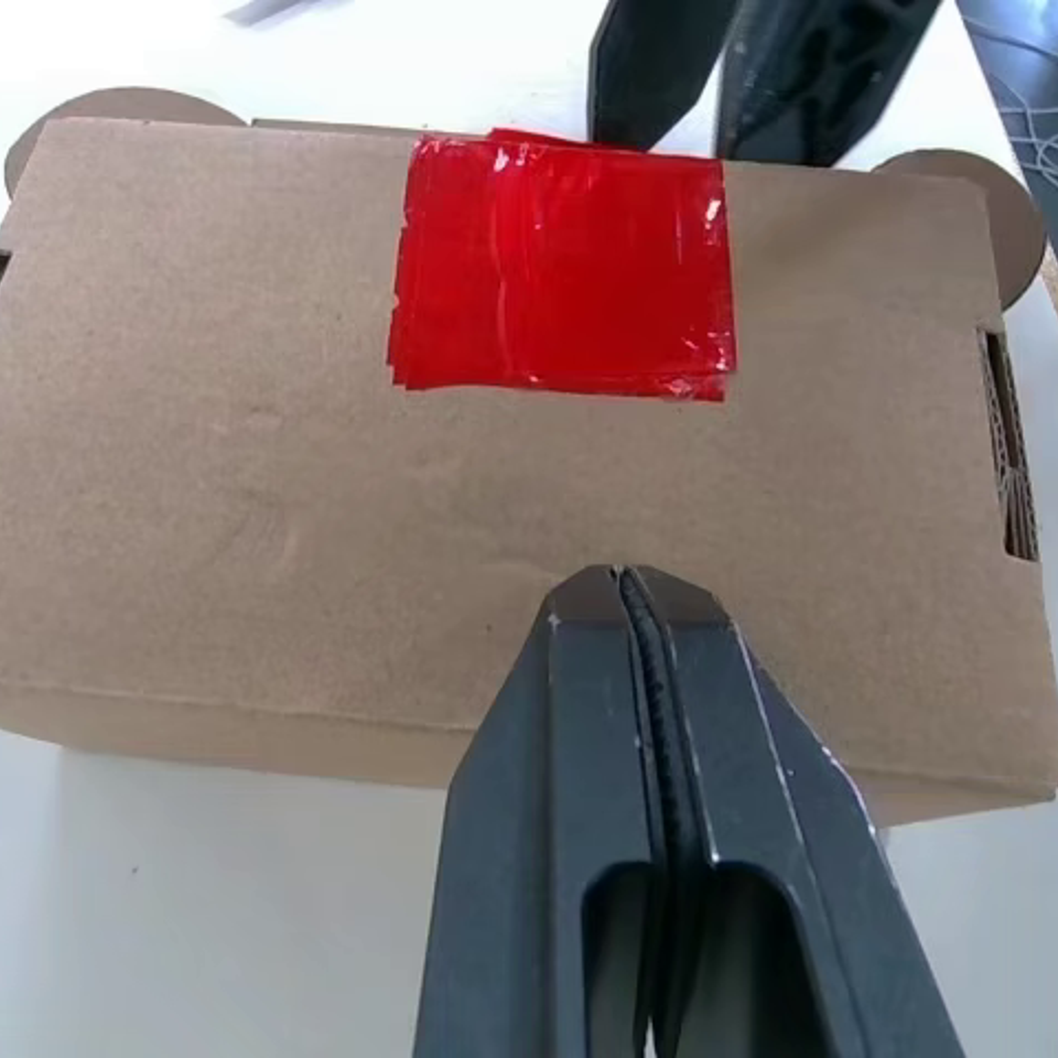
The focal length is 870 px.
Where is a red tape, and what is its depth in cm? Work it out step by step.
Location: (563, 265)
Edges: (399, 257), (729, 270)
Apparent size = √((729 - 399)² + (270 - 257)²) = 330 px
True size ≈ 4.6 cm
Depth = focal length · true size / apparent size = 870 · 4.6 / 330 = 12.1 cm
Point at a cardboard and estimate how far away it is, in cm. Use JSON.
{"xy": [173, 530], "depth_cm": 10.2}
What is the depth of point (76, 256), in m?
0.123
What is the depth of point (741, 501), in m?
0.108
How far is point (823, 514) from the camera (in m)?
0.107
